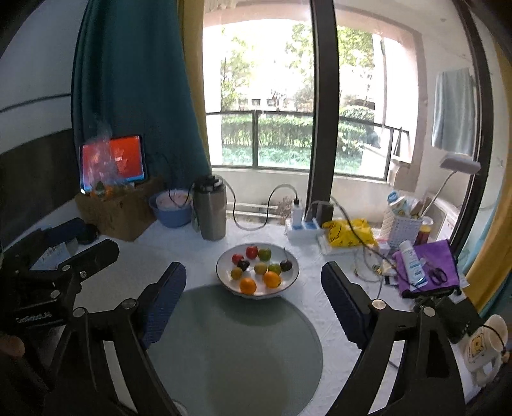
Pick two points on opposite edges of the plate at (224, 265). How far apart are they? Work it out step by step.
True span ≈ 17.4 cm
Opposite edges: (217, 275), (298, 265)
Span in the image = √((298 − 217)² + (275 − 265)²) = 82 px
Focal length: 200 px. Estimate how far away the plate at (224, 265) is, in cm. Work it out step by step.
Distance = focal length × true span ÷ span in the image = 200 × 17.4 ÷ 82 = 42.4 cm
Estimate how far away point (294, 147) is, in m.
1.952
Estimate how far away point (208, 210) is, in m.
0.497
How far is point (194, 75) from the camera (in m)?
0.408
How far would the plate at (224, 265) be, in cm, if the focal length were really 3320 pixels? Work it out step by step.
Distance = focal length × true span ÷ span in the image = 3320 × 17.4 ÷ 82 = 704.5 cm
